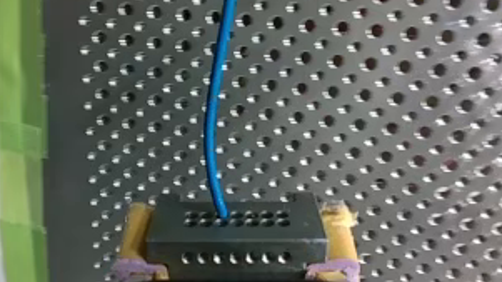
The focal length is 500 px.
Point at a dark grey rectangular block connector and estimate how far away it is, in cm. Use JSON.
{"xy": [262, 244], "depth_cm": 10.8}
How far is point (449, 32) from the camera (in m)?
0.294
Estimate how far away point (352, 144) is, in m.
0.329
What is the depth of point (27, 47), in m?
0.354
